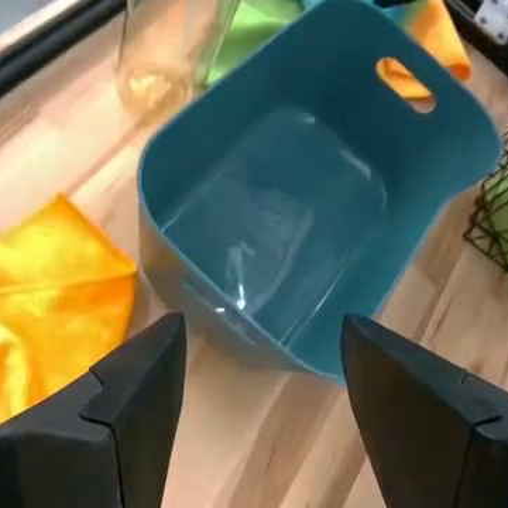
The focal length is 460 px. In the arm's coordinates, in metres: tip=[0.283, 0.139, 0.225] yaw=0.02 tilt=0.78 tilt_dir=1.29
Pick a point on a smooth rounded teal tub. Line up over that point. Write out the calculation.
Smooth rounded teal tub: pixel (316, 212)
Where the gripper would land: (146, 408)
Offset right in the picture: about 0.144 m
Offset up in the picture: about 0.176 m
Picture right, in the arm's axes = (cos(yaw), sin(yaw)) = (cos(0.02), sin(0.02)) = (1.000, 0.020)
Picture up, in the arm's axes = (-sin(yaw), cos(yaw)) = (-0.020, 1.000)
Move = offset right * picture right + offset up * picture up = 0.144 * (1.000, 0.020) + 0.176 * (-0.020, 1.000) = (0.140, 0.179) m
Goal = tip + move = (0.283, 0.139) + (0.140, 0.179) = (0.423, 0.318) m
Distance to move = sqrt(0.140^2 + 0.179^2) = 0.227 m
Lined up to begin with (within 0.02 m)? 0.227 >= 0.02, so no
